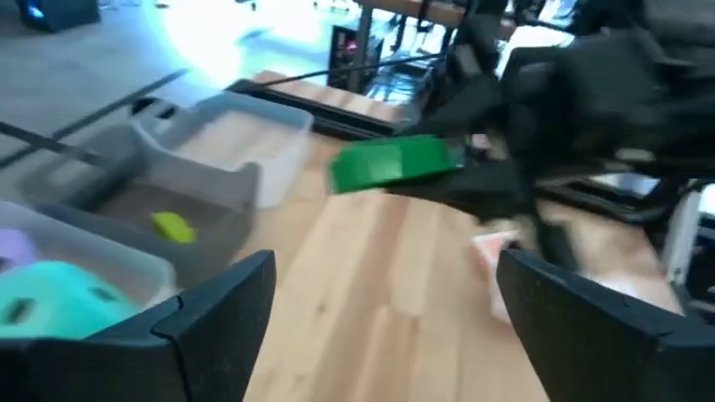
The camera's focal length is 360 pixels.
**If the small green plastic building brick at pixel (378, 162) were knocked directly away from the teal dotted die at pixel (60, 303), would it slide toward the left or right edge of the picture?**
right

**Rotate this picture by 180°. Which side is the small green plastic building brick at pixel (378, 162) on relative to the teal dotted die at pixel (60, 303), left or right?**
left

